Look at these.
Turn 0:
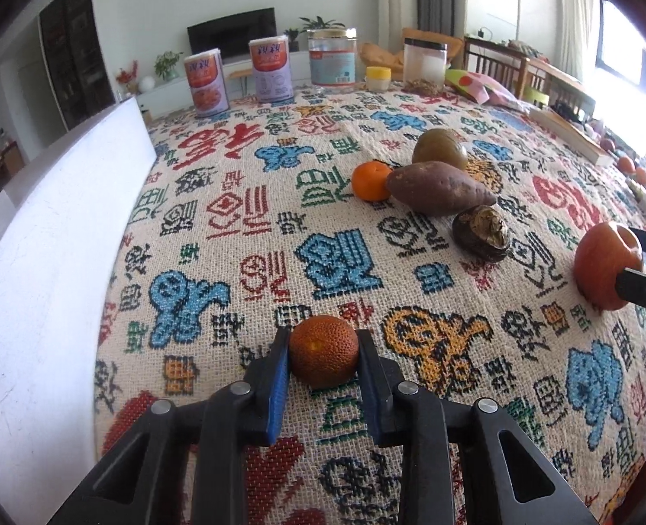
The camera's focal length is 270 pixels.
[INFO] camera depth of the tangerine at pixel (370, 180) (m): 0.184
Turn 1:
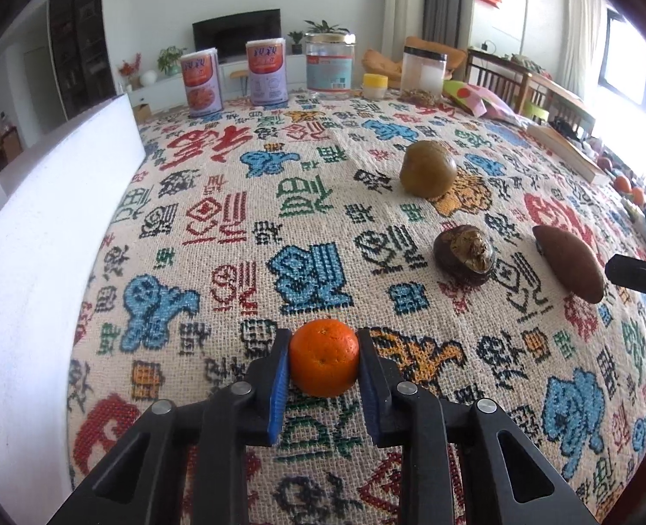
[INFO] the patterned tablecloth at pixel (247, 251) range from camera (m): 0.172
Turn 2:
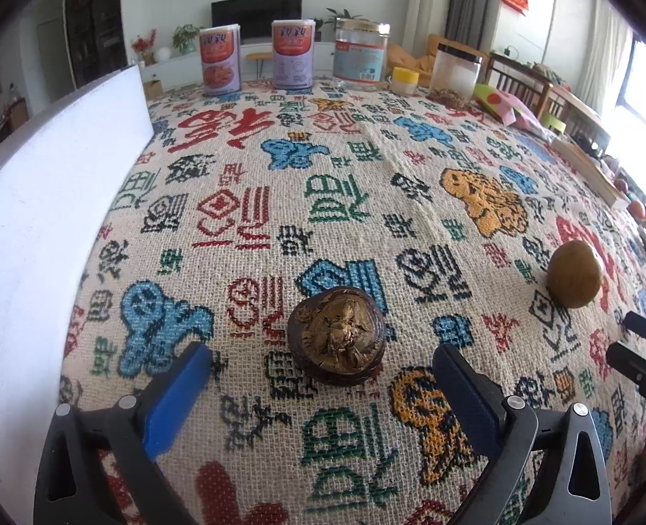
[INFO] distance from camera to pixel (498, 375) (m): 0.108
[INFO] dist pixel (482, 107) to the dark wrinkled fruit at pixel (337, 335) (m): 0.572
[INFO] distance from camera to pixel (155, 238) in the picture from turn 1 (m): 0.180
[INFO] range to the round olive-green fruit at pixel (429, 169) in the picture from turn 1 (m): 0.184
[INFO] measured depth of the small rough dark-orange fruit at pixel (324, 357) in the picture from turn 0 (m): 0.100
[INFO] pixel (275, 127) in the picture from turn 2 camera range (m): 0.259
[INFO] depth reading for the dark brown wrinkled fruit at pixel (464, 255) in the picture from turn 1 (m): 0.142
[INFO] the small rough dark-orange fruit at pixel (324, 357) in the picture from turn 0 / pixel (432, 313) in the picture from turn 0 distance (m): 0.070
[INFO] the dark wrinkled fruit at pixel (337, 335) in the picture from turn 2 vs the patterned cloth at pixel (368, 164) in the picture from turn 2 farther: patterned cloth
